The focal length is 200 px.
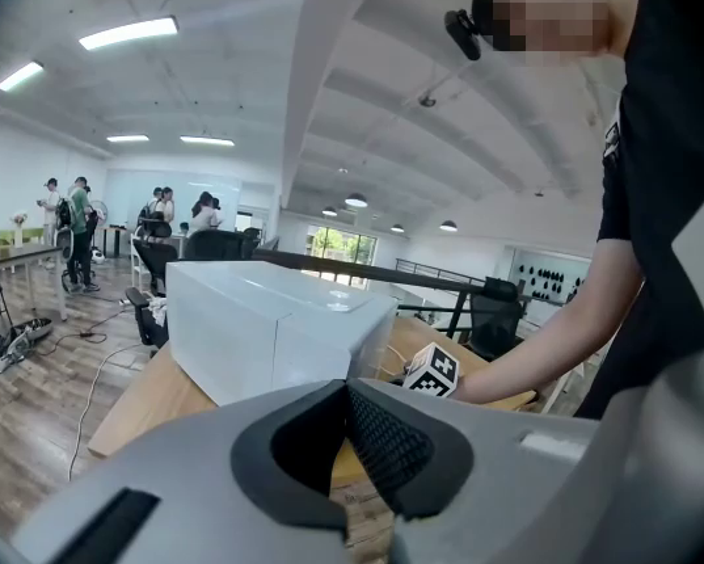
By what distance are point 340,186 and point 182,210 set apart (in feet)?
14.91

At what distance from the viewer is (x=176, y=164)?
10.833 feet

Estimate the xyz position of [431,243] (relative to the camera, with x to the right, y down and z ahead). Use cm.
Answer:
(252.6, -121.6, 596.6)

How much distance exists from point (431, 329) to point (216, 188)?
5.41 metres

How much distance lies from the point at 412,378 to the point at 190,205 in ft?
18.35

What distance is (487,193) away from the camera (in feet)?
16.02

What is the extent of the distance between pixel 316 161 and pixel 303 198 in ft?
5.16

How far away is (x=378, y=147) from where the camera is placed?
3.94 metres

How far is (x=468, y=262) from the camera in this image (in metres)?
5.42

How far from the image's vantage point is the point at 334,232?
6.14m

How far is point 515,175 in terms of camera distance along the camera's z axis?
357.2 centimetres

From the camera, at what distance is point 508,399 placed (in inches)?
19.93

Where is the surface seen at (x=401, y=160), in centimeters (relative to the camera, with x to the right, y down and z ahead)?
(122.3, -293.8, 429.6)

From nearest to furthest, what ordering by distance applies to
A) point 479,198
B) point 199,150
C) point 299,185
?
point 199,150, point 479,198, point 299,185

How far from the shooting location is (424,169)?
447.8 cm

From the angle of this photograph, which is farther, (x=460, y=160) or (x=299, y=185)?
(x=299, y=185)

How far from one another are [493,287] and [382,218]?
17.728 ft

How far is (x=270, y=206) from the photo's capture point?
4951 mm

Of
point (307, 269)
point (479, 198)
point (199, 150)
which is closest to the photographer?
point (307, 269)

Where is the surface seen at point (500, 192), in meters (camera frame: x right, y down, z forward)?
(4.173, -2.506, 4.565)

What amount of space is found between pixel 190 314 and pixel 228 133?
5529 millimetres

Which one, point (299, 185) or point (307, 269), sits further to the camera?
point (299, 185)

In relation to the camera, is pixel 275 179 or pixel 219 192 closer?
pixel 219 192
